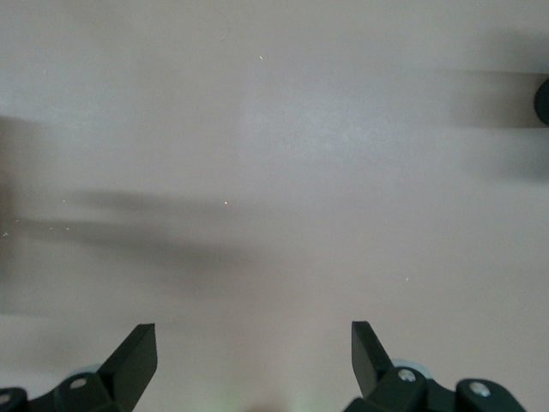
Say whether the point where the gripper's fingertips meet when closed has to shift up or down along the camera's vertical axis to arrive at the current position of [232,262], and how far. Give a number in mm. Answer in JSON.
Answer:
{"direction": "down", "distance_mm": 48}

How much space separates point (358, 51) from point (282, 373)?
25.57 inches

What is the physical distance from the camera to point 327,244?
64.8 centimetres

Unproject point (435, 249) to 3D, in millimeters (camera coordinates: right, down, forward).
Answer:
(312, 83, 649)

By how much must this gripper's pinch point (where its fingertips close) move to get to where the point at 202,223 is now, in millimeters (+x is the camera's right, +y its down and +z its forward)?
(-133, -28, 478)

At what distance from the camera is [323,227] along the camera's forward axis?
643 millimetres

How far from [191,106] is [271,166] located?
0.604 ft

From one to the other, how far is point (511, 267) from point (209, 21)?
2.438ft

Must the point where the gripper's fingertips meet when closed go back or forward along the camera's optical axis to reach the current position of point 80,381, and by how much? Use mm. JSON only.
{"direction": "back", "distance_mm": 60}

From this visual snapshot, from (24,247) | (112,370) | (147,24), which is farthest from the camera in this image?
(24,247)

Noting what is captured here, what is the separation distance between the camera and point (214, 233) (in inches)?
25.38

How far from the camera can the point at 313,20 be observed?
586 millimetres

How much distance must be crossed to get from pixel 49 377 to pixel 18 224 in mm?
328

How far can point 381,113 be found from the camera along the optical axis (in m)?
0.611

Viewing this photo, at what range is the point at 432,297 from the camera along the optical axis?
0.664 metres

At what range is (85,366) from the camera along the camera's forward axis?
687mm

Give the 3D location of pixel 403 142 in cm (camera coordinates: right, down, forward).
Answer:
(23.7, -12.1, 61.9)

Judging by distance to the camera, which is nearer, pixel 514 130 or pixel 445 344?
pixel 514 130

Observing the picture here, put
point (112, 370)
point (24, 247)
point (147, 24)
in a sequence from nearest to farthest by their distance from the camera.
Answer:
point (112, 370) < point (147, 24) < point (24, 247)

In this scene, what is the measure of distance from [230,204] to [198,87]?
0.222m

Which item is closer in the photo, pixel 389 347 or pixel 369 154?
pixel 369 154

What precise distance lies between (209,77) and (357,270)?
1.512ft

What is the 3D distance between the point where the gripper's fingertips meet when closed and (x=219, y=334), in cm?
56.0

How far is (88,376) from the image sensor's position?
4.11 inches

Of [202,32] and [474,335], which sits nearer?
[202,32]

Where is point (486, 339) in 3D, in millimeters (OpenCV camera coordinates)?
(433, 272, 677)

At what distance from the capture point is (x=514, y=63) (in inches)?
23.46
